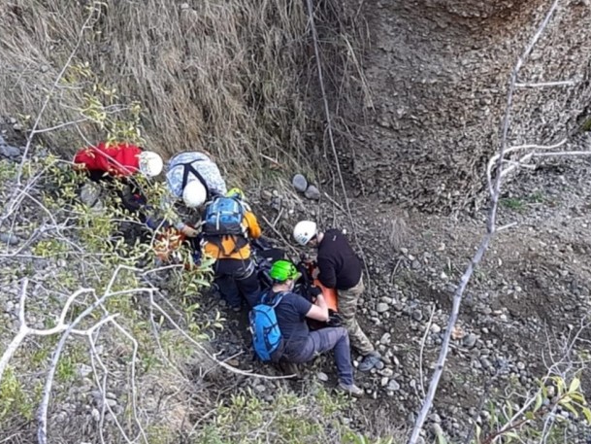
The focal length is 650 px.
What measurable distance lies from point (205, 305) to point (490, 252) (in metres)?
2.30

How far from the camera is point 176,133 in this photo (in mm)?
4926

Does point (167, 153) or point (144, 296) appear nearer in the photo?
point (144, 296)

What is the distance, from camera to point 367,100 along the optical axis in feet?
16.6

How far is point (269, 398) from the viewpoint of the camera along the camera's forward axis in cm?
416

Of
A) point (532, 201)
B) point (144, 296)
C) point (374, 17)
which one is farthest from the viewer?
point (532, 201)

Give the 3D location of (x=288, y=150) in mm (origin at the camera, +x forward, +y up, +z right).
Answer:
(5422, 595, -57)

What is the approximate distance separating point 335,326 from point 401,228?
1.14 m

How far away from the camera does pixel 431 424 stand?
438 centimetres

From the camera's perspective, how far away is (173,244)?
3.10 metres

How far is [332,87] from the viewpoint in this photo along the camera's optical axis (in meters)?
5.25

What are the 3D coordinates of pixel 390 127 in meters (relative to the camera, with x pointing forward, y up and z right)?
(5.13, 0.74, 0.74)

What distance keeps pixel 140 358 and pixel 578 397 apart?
6.34 ft

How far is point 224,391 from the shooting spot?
4.10m

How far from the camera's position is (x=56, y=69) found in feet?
15.5

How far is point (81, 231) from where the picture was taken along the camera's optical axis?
2.94 m

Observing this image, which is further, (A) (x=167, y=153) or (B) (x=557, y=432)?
(A) (x=167, y=153)

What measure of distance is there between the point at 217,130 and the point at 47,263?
2.24m

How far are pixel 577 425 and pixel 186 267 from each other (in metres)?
2.87

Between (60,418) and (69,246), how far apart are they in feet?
2.89

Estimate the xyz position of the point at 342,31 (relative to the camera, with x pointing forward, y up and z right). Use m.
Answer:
(5.02, 1.46, 0.36)

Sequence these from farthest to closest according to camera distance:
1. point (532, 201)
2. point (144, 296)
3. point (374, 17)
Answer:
point (532, 201) → point (374, 17) → point (144, 296)

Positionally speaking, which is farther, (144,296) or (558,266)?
(558,266)
